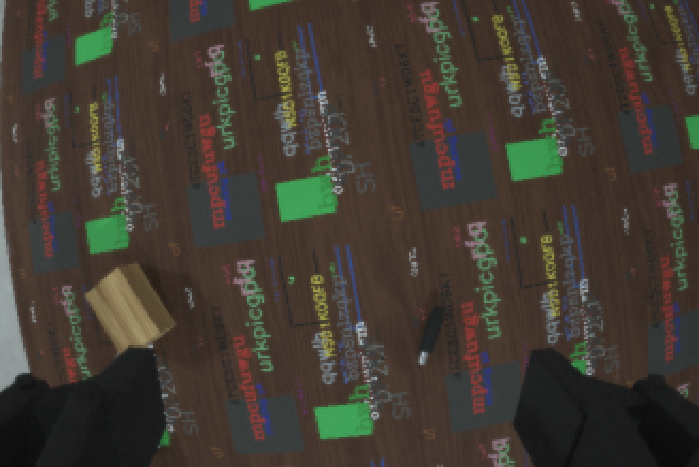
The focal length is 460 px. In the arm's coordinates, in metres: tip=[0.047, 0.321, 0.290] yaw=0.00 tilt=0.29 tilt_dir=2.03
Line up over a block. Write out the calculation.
Block: pixel (128, 308)
Spot straight below the gripper: (371, 278)
Gap right in the image: about -0.185 m
Gap up in the image: about -0.029 m
Image right, in the arm's axes = (cos(yaw), sin(yaw)) = (cos(0.00), sin(0.00)) = (1.000, 0.000)
Image up, in the arm's axes = (-sin(yaw), cos(yaw)) = (0.000, 1.000)
Move = gap right * image right + gap up * image up = -0.185 * (1.000, 0.000) + (-0.029) * (0.000, 1.000) = (-0.185, -0.029) m
New position = tip + move = (0.047, 0.321) + (-0.185, -0.029) = (-0.138, 0.292) m
Length of the move = sqrt((-0.185)^2 + (-0.029)^2) = 0.187 m
Lined up to begin with (within 0.02 m)? 0.187 >= 0.02, so no
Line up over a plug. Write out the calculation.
Plug: pixel (431, 333)
Spot straight below the gripper: (371, 278)
Gap right in the image: about 0.046 m
Gap up in the image: about -0.039 m
Image right, in the arm's axes = (cos(yaw), sin(yaw)) = (cos(0.00), sin(0.00)) = (1.000, 0.000)
Image up, in the arm's axes = (-sin(yaw), cos(yaw)) = (0.000, 1.000)
Move = gap right * image right + gap up * image up = 0.046 * (1.000, 0.000) + (-0.039) * (0.000, 1.000) = (0.046, -0.039) m
New position = tip + move = (0.047, 0.321) + (0.046, -0.039) = (0.093, 0.282) m
Length of the move = sqrt(0.046^2 + (-0.039)^2) = 0.060 m
Lined up to begin with (within 0.02 m)? 0.060 >= 0.02, so no
